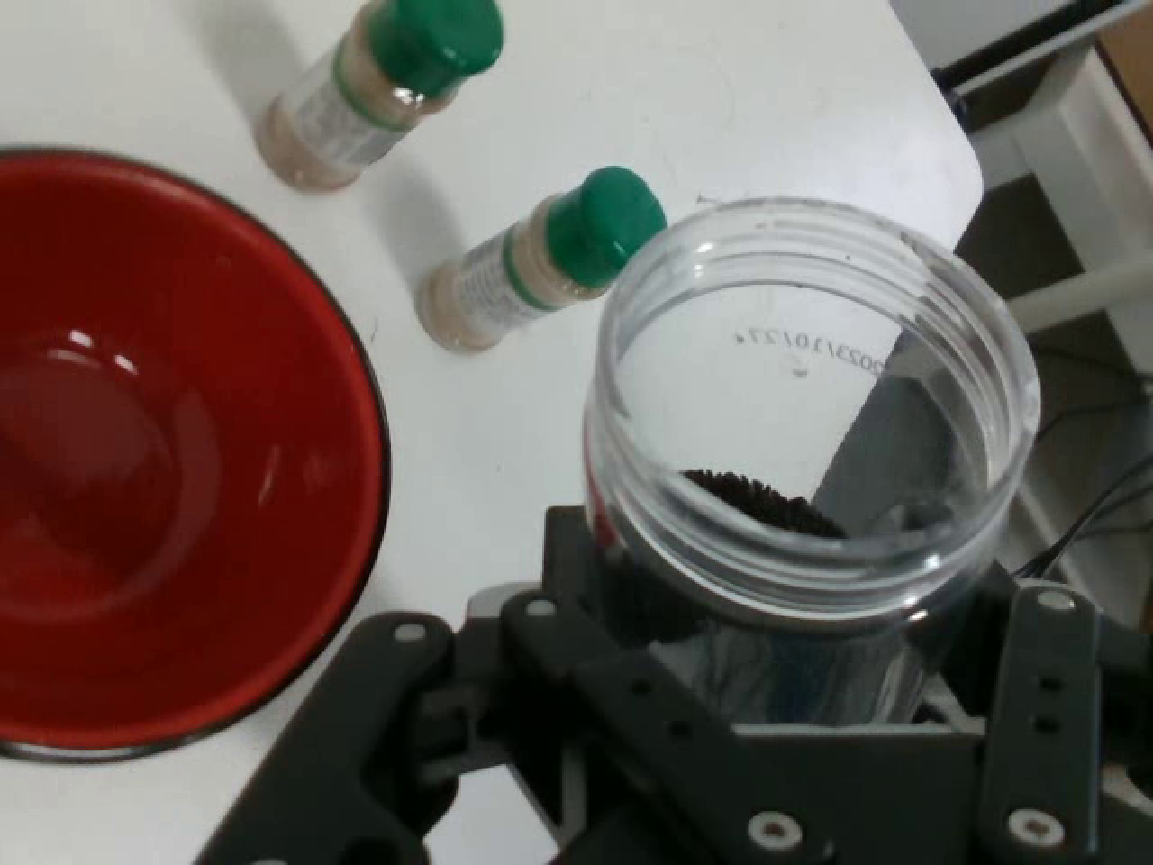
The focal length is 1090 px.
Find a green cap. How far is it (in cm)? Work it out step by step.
Location: (599, 226)
Edges: (558, 266), (642, 182)
Size in the image = √((642 − 558)² + (266 − 182)²) = 119 px
Actual size ≈ 3.9 cm
Distance = focal length × actual size / size in the image = 1090 × 3.9 / 119 = 35.7 cm
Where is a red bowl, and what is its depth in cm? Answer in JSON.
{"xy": [193, 433], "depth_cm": 33.5}
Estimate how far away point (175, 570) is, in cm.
32.4
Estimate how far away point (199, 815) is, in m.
0.327
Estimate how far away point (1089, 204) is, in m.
1.060
